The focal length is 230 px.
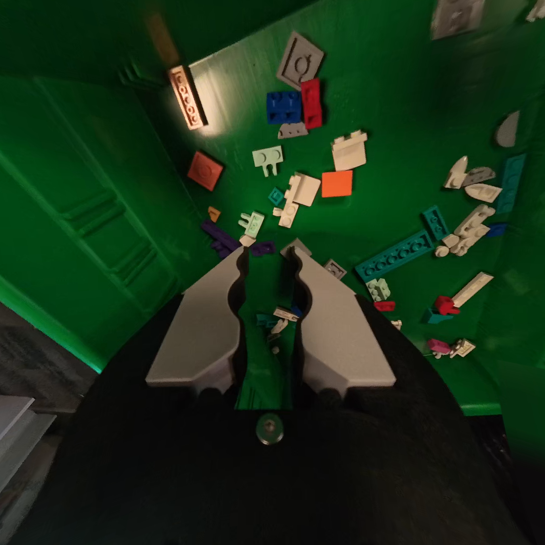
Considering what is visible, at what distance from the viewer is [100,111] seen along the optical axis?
3.76 inches

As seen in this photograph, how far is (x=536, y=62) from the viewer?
0.324 ft

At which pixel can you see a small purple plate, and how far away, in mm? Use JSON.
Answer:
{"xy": [262, 247], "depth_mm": 161}

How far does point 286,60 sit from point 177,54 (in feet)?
0.150

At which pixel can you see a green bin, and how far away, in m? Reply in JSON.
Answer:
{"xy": [398, 74], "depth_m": 0.105}

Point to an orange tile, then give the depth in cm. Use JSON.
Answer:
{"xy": [337, 184], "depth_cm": 12.8}

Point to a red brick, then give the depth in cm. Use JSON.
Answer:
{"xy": [310, 104], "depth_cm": 10.8}

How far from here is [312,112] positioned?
0.108m

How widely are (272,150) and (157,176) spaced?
2.48 inches

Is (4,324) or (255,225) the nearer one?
(255,225)

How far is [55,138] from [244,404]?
0.581 ft

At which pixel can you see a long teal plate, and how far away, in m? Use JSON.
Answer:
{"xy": [395, 259], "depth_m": 0.157}

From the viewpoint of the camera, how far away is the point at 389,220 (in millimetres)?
146

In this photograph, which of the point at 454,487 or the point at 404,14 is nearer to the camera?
the point at 454,487

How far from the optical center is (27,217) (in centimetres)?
6.9

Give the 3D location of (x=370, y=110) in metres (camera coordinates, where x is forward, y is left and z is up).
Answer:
(0.113, -0.049, 0.080)

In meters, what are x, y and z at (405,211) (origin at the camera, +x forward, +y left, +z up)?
(0.142, -0.082, 0.038)

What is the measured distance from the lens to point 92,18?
0.063 meters

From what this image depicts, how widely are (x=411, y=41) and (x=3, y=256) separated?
16.7 centimetres

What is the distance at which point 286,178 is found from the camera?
0.444 ft

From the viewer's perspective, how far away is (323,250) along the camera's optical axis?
16.2 cm

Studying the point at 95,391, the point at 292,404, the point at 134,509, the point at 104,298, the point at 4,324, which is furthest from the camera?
the point at 4,324

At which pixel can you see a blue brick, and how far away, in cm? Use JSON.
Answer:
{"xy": [283, 107], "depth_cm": 10.8}
